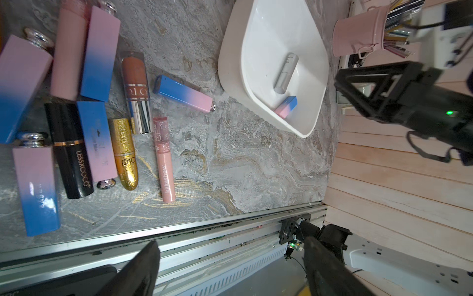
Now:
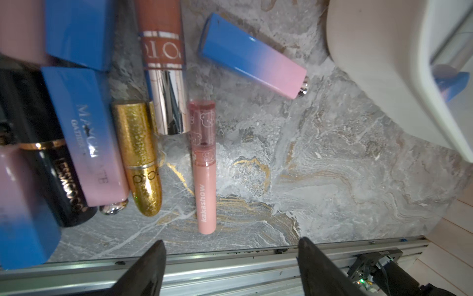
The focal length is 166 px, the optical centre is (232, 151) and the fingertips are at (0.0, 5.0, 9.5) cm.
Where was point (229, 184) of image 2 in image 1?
[180, 168]
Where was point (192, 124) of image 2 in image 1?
[155, 129]
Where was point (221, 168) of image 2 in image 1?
[174, 158]
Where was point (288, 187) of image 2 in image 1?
[219, 169]
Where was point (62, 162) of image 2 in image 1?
[80, 153]
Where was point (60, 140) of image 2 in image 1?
[79, 140]
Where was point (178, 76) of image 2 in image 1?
[146, 103]
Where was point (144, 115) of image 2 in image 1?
[127, 124]
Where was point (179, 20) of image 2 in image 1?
[146, 77]
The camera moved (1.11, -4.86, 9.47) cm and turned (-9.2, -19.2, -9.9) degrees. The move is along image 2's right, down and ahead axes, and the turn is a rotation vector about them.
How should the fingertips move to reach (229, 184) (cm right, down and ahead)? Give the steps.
In image 1: (180, 168)
Lens distortion: small
Without the rotation = (180, 168) rotated by (9.2, 19.2, 9.9) degrees = (237, 137)
Shift in y = 137 - 184 = -47 px
Pixels from centre = 137 - 151 = -14 px
Depth = (focal length * move down - pixels from centre * move ahead) / shift = (166 * (-4.86) - (-14) * 9.47) / (-47) = (-806.76 - (-132.58)) / (-47) = -674.18 / (-47) = 14.3 cm
Right of the camera ~ -0.2 cm
Down from the camera ~ 2.6 cm
Offset = (right, down, depth) - fingertips = (-0.2, 2.6, 14.3) - (0.0, 5.0, 9.5) = (-0.2, -2.4, 4.8) cm
Between the fingers? no
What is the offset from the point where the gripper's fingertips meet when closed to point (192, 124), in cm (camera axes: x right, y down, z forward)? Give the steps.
In image 1: (155, 129)
Lens distortion: small
Without the rotation = (155, 129) rotated by (9.2, 19.2, 9.9) degrees = (220, 96)
Shift in x = 220 - 192 = 28 px
Pixels from centre = 220 - 232 = -12 px
Depth = (focal length * move right - pixels from centre * move ahead) / shift = (166 * 1.11 - (-12) * 9.47) / 28 = (184.26 - (-113.64)) / 28 = 297.9 / 28 = 10.6 cm
Right of the camera = (x - centre x) * depth / focal length = (192 - 232) * 10.6 / 166 = -2.6 cm
Down from the camera = (y - centre y) * depth / focal length = (124 - 151) * 10.6 / 166 = -1.7 cm
Offset = (right, down, depth) - fingertips = (-2.6, -1.7, 10.6) - (0.0, 5.0, 9.5) = (-2.6, -6.7, 1.1) cm
Between the fingers? no
